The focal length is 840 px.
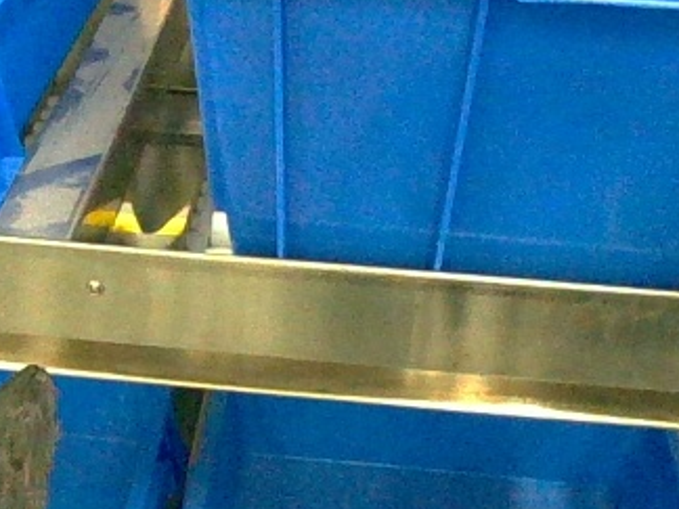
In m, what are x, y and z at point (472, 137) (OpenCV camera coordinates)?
(0.048, -0.043, 0.304)

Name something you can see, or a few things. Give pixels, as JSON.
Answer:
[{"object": "metal rail", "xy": [317, 321]}]

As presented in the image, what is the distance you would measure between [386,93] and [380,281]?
0.217ft

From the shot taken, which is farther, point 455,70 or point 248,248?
point 248,248

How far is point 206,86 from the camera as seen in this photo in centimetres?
29.6

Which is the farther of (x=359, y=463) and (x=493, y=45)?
(x=359, y=463)

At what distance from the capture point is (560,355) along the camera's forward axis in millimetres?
341

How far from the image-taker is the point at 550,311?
0.323m

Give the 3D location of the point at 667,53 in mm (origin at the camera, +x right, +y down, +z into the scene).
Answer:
(107, -66, 272)

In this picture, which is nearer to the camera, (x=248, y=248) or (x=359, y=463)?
(x=248, y=248)

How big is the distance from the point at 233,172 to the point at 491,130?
0.327 feet

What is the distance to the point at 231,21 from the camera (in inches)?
10.88

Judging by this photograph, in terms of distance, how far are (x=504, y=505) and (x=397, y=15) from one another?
724 millimetres

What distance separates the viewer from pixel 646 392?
0.353m

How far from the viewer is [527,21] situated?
0.267 metres

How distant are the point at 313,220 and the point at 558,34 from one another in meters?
0.122

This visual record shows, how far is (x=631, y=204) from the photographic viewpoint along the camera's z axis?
0.326 metres

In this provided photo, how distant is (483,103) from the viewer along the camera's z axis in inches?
11.53
